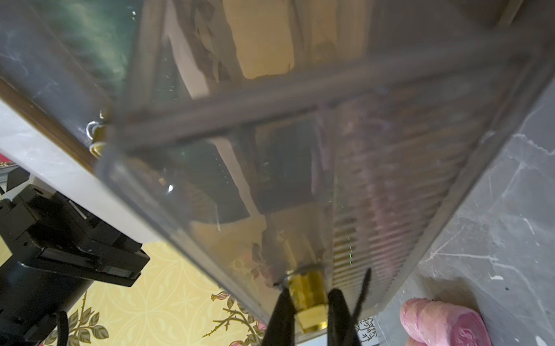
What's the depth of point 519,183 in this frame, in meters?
0.146 meters
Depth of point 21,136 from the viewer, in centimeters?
13.1 centimeters
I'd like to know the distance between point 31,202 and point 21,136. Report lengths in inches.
3.5 inches
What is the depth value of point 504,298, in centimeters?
18.0 centimeters
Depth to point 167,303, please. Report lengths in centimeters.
75.0 centimeters
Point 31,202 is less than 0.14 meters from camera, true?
no
